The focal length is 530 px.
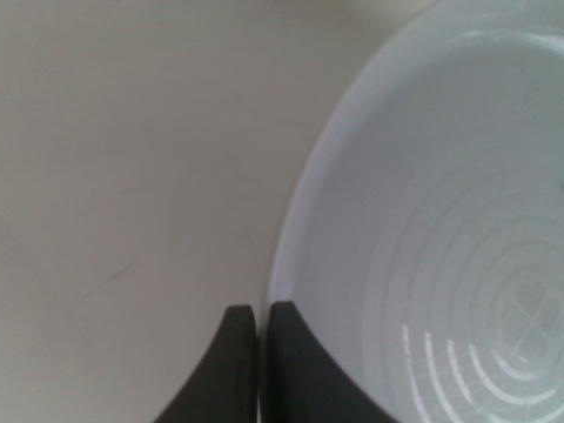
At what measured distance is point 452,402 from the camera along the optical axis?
0.158 meters

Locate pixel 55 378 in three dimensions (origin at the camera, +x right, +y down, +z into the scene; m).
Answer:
(-0.074, 0.055, 0.171)

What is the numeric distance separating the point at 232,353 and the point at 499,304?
0.323ft

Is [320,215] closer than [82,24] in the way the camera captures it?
Yes

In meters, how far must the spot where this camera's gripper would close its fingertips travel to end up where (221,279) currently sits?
0.077

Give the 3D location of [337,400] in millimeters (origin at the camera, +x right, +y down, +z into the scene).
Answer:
(8, 28, 80)

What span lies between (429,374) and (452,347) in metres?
0.010

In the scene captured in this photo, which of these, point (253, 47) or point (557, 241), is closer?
point (557, 241)

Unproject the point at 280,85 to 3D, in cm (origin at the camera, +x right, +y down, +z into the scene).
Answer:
(-0.1, -5.0, 21.3)

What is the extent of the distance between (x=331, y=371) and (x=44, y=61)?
15.4 cm

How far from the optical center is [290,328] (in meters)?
0.105

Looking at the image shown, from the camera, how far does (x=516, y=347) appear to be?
0.164 metres

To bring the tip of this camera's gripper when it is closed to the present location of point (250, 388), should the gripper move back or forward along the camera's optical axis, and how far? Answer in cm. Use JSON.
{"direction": "back", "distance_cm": 2.5}

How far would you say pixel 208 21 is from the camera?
206 mm

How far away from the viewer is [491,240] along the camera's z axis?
6.32 inches

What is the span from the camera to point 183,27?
203mm

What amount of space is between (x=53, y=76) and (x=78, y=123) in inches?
0.74

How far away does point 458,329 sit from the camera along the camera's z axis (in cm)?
15.8

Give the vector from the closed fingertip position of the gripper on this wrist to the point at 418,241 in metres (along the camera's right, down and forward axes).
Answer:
(0.043, -0.023, 0.035)

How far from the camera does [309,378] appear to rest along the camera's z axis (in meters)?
0.089

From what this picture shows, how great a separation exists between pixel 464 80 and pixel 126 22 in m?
0.121

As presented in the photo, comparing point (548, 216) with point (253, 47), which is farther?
point (253, 47)

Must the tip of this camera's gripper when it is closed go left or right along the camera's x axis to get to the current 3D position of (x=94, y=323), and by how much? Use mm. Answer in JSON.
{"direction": "left", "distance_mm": 60}

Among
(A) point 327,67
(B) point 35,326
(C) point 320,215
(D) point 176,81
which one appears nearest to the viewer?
(C) point 320,215

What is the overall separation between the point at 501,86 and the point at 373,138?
4.3 centimetres

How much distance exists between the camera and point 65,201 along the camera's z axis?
0.589 ft

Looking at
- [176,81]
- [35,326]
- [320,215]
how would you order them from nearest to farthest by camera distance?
1. [320,215]
2. [35,326]
3. [176,81]
